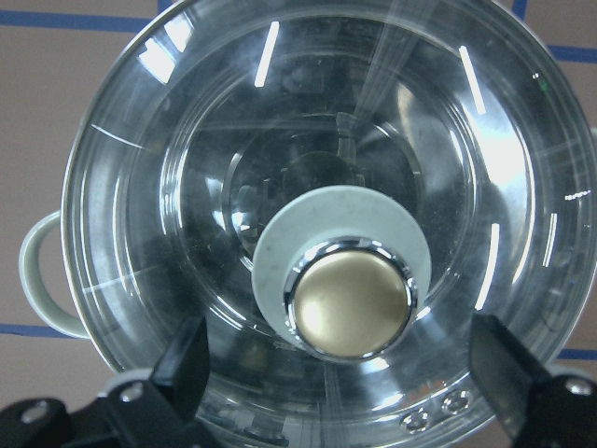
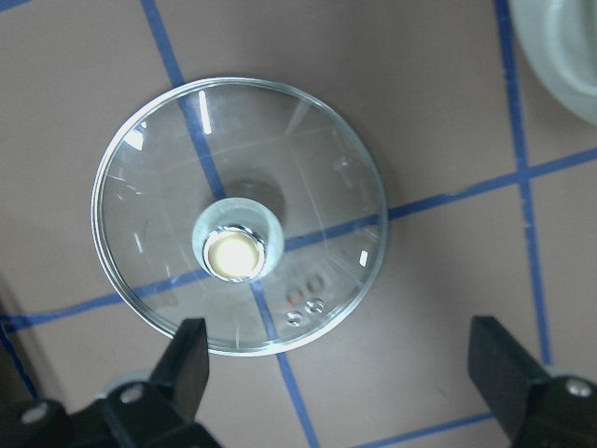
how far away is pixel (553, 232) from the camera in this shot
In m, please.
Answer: 0.371
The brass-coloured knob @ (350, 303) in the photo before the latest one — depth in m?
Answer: 0.141
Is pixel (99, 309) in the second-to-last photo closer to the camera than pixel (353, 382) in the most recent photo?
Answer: yes
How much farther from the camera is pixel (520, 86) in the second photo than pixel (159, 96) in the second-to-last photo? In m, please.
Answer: 0.127
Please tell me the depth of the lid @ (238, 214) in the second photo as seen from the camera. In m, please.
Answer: 0.311
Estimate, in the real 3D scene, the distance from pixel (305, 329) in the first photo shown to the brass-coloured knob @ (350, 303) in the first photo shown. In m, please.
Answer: 0.017
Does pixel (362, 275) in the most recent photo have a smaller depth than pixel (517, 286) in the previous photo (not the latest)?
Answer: no
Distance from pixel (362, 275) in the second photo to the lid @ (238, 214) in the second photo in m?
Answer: 0.128
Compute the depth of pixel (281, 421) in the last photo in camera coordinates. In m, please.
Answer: 0.426
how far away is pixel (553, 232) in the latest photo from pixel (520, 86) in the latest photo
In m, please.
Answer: 0.129
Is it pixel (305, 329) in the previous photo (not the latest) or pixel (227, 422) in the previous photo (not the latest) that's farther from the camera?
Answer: pixel (227, 422) in the previous photo (not the latest)
